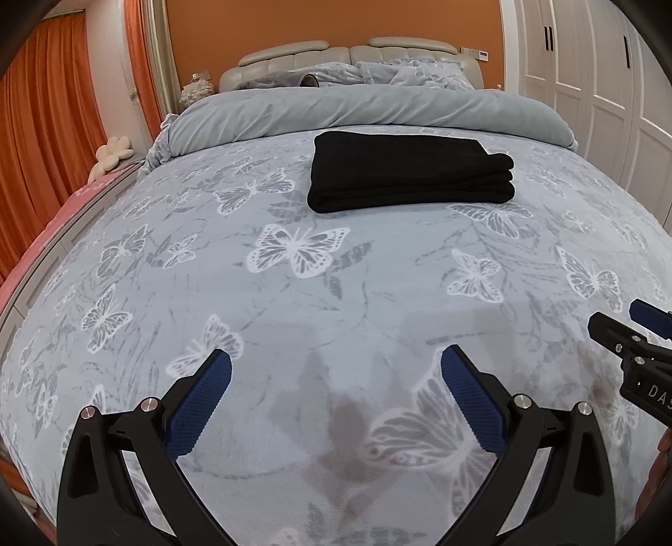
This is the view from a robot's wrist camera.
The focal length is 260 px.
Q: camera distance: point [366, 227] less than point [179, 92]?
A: yes
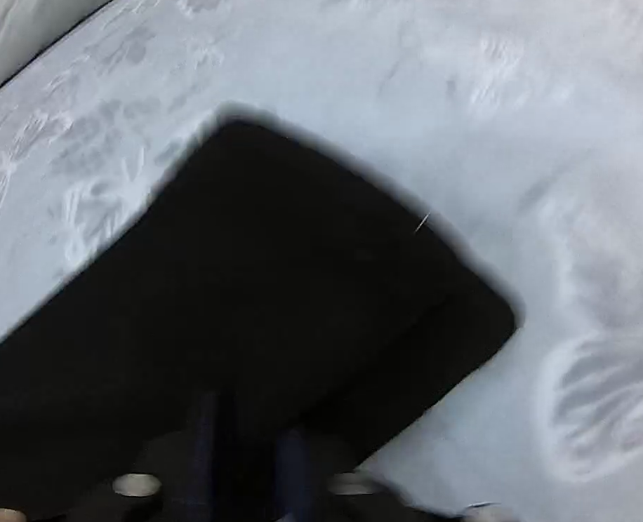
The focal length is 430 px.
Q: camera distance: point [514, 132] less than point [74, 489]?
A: no
